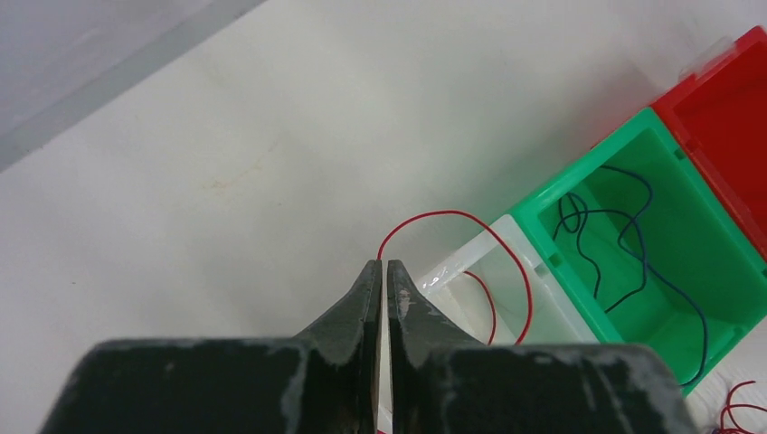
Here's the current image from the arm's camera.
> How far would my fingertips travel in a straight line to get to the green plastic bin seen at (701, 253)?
23.2cm
